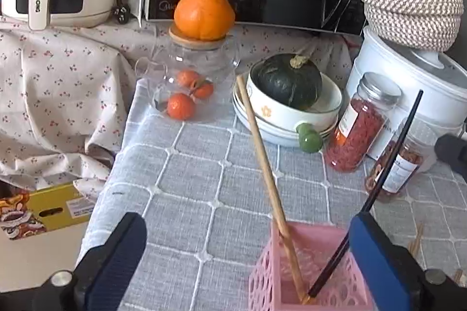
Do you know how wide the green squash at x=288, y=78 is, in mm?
~105 mm
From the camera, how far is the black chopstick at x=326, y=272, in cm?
~21.9 cm
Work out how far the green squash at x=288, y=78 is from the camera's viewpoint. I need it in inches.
~16.4 in
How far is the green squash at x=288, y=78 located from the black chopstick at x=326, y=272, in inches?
~10.8 in
